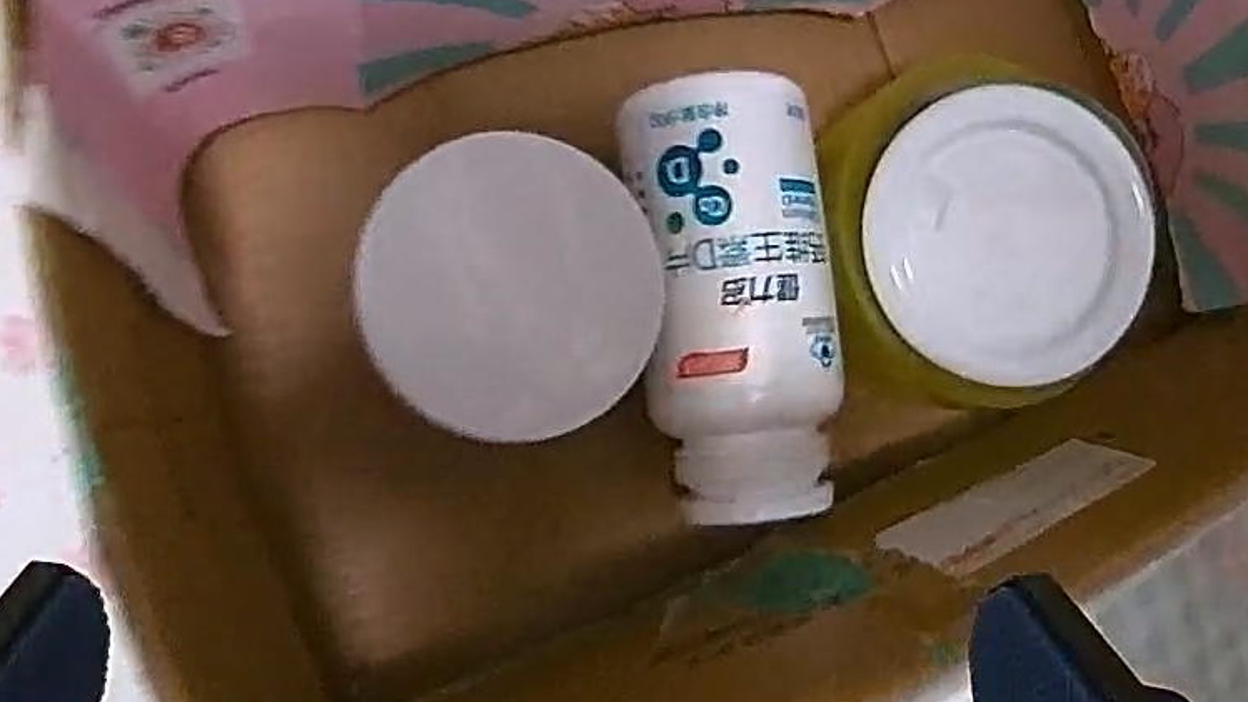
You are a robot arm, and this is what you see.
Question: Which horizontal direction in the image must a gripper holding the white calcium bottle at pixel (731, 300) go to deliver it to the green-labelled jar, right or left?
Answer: right

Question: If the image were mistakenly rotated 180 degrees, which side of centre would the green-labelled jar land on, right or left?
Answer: left

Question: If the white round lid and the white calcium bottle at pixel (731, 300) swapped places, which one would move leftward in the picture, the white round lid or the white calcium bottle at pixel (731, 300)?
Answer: the white calcium bottle

